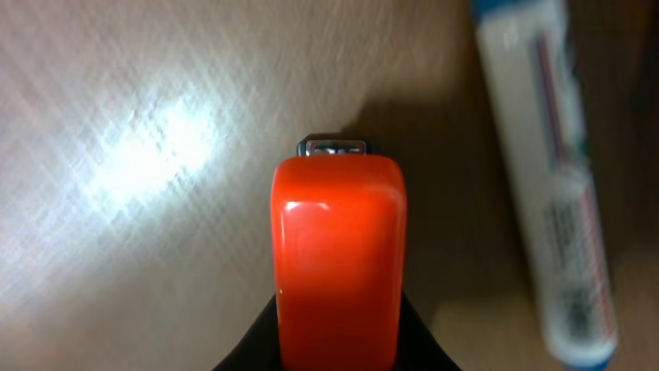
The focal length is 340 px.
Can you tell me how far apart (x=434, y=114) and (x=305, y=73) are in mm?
33

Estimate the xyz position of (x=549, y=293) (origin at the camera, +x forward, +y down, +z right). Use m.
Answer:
(0.088, 0.028, 0.058)

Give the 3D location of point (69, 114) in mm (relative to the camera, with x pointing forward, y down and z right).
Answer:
(81, -18, -65)

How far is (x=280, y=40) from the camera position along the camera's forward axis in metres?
0.077

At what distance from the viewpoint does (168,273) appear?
0.318ft

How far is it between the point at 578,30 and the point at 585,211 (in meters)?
0.042

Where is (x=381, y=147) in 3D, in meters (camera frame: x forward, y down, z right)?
(0.085, -0.010, 0.012)

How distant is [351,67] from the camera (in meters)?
0.079

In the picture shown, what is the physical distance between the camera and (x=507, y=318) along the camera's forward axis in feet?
0.340

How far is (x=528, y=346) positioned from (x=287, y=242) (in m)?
0.100

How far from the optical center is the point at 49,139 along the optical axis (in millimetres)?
83

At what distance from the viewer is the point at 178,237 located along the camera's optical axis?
0.305 ft

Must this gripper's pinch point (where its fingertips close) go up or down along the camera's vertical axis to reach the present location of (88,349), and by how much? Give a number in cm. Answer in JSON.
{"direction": "down", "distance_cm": 1.9}

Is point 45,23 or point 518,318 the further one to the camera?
point 518,318

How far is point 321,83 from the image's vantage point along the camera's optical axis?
0.080 metres

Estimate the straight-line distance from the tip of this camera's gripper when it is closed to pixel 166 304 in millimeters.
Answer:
50

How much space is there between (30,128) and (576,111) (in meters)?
0.127

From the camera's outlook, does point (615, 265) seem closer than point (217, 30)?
No

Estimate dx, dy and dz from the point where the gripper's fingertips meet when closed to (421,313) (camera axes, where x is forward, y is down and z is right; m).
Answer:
(0.007, 0.005, 0.028)

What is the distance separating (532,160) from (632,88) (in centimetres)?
3.4

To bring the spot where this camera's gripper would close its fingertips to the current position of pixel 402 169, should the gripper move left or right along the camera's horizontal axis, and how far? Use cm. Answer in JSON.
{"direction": "right", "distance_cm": 1.9}

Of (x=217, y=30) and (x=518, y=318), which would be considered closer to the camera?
(x=217, y=30)

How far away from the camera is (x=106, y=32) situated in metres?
0.076

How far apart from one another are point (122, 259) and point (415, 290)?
8.6cm

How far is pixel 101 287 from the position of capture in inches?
3.86
